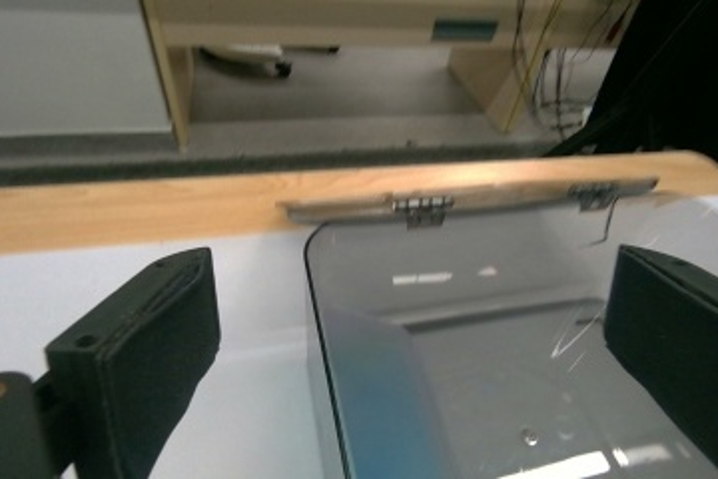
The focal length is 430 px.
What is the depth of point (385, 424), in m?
0.236
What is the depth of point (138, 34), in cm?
111.4
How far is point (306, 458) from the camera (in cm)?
22.0
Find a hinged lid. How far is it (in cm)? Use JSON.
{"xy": [461, 200], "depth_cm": 22.2}
